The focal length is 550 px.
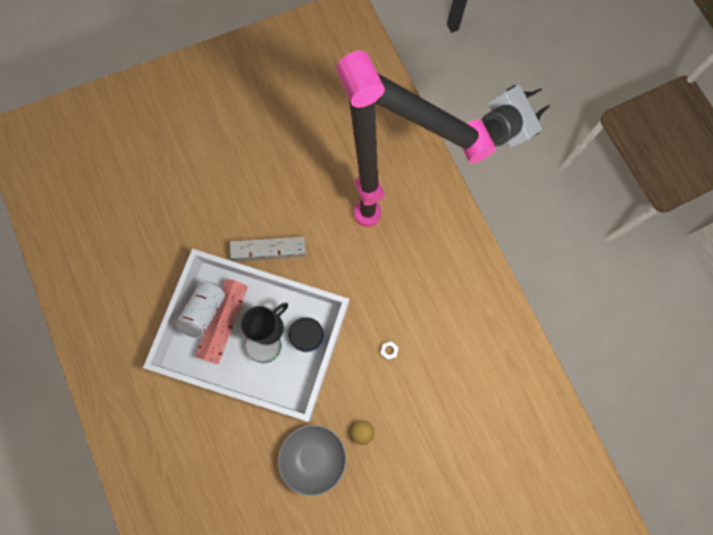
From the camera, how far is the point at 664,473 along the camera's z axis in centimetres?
213.5

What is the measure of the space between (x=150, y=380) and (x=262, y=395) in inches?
10.81

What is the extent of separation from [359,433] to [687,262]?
1.86m

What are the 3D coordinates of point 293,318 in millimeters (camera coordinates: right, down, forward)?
(-160, 129, 1378)

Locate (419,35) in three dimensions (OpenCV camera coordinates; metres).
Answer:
(0.302, -1.104, 2.607)

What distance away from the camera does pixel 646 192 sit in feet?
6.39

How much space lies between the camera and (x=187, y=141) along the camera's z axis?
149.5 centimetres

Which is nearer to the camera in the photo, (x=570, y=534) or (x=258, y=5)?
(x=570, y=534)

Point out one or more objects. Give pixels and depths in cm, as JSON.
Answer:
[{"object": "can", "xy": [306, 334], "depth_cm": 133.4}, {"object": "box", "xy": [267, 249], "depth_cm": 138.3}, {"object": "mug", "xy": [263, 323], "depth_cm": 133.3}]

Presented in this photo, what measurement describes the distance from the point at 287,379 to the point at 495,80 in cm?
186.5

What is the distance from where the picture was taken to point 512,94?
107.4cm

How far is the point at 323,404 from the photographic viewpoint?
1.33 m

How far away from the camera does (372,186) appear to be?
1.20 metres

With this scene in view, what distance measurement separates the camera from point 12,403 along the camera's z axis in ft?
7.15

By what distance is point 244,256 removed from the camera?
1.38 m

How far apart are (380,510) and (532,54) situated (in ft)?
7.24

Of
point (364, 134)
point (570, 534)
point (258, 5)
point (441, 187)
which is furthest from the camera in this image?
point (258, 5)

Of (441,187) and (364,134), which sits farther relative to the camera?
(441,187)
